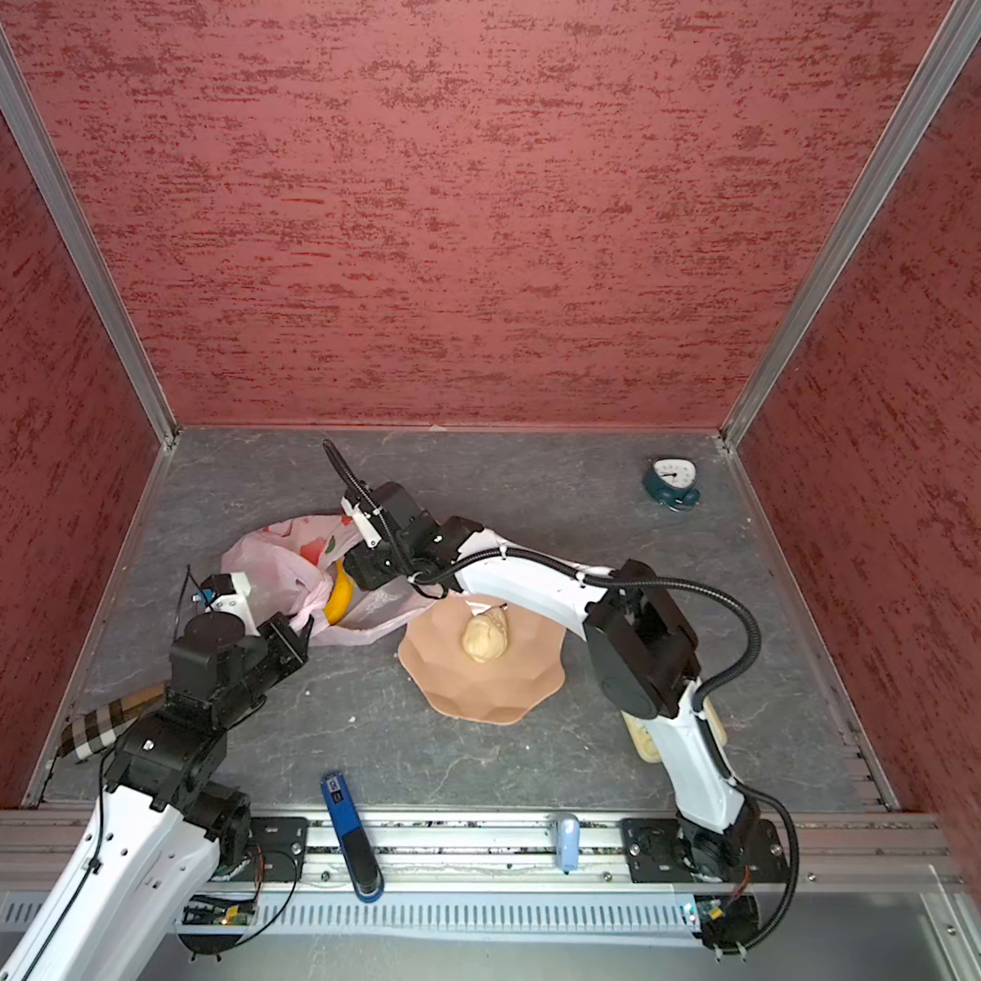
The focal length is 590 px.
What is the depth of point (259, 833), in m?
0.761
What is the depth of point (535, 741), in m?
0.847
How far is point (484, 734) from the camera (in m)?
0.854
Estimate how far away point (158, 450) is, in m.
1.272
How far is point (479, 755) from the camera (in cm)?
83.6
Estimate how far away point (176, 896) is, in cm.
59.3
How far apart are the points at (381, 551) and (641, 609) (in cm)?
35.2
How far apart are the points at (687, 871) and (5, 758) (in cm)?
90.3
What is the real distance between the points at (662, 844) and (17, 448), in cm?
100.7
